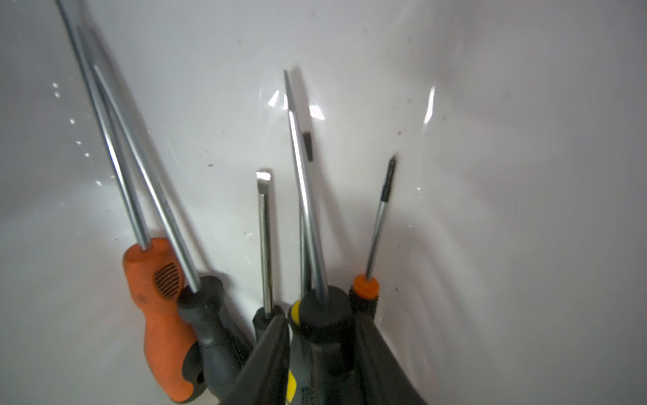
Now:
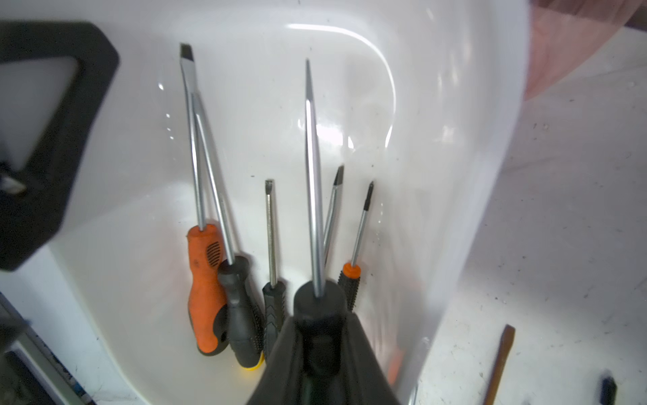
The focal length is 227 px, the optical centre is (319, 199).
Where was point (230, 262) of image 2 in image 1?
[195, 289]
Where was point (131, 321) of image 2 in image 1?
[58, 383]
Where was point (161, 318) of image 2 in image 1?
[110, 363]
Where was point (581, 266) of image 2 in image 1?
out of view
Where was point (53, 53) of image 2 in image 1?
moved
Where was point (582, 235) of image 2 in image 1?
out of view
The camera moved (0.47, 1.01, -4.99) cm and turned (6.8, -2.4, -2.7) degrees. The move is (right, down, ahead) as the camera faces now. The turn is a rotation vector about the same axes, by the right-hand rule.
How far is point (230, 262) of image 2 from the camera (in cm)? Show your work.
Match in image 1: (195, 289)
Lens distortion: small, but non-square pixels can throw off triangulation
Depth by eye ≈ 14.7 cm
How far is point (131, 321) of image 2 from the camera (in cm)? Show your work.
Match in image 1: (58, 383)
Lens distortion: small, but non-square pixels can throw off triangulation
Depth by eye ≈ 14.9 cm
